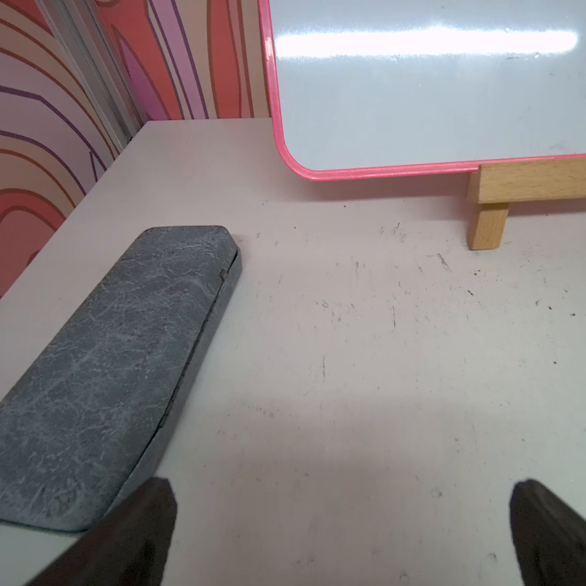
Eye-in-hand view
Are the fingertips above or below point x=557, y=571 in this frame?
above
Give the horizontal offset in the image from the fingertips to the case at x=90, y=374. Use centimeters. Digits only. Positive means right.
-12.0
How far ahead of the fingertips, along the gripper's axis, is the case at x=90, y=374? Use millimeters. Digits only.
69
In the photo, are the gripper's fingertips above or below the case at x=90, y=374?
below
